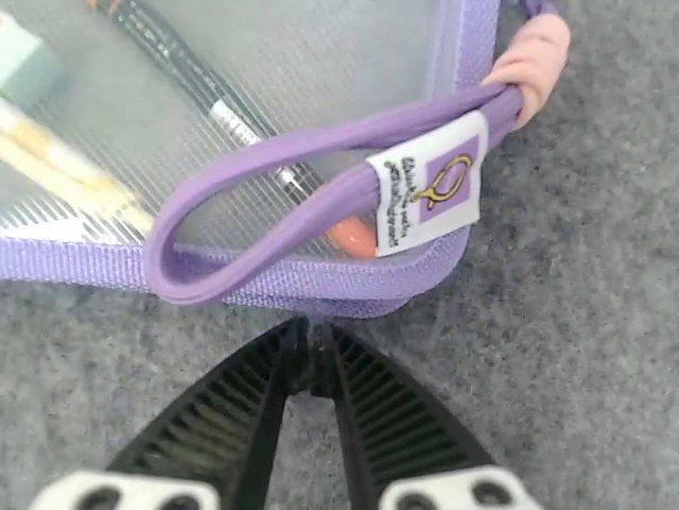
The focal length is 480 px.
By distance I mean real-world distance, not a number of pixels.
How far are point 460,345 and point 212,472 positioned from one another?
0.267 ft

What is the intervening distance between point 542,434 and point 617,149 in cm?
9.0

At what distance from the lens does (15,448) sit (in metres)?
0.122

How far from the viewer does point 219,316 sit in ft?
0.431

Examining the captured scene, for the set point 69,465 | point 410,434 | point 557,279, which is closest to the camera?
point 410,434

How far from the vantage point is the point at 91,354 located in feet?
0.413

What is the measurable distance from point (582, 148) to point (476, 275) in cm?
5.3

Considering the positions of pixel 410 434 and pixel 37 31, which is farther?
pixel 37 31

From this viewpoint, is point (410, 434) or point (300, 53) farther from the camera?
point (300, 53)

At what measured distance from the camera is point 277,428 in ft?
0.346

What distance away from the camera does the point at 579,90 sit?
0.151 m

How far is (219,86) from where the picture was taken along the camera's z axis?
0.139 metres

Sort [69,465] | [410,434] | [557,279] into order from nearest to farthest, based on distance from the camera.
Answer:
1. [410,434]
2. [69,465]
3. [557,279]

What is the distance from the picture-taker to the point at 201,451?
8.3 cm

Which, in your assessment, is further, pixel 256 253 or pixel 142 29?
pixel 142 29

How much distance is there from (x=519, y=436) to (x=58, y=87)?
162 mm

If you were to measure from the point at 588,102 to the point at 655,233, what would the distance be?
4.6 centimetres

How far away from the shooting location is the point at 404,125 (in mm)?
110

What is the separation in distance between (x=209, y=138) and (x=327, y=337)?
0.216 feet

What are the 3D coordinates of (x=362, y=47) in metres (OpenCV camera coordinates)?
(0.004, -0.063, 0.145)

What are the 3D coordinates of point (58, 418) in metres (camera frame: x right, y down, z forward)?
(-0.075, 0.042, 0.124)

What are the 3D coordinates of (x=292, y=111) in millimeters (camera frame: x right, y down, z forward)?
(-17, -42, 141)

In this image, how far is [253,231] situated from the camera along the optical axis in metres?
0.135
